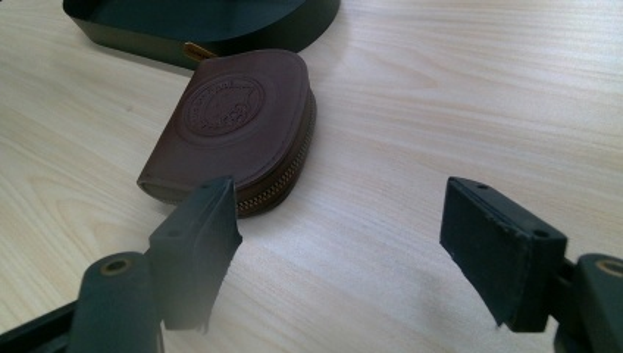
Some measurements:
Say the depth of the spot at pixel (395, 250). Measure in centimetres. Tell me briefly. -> Maybe 15 centimetres.
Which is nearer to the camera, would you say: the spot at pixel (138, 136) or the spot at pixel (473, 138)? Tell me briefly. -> It's the spot at pixel (473, 138).
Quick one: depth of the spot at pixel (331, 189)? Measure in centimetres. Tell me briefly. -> Depth: 17 centimetres.
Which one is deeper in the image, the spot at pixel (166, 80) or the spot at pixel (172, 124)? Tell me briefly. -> The farther one is the spot at pixel (166, 80).
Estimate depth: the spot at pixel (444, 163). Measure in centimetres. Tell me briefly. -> It's roughly 16 centimetres from the lens.
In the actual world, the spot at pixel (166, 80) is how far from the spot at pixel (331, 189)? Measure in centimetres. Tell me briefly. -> 17 centimetres
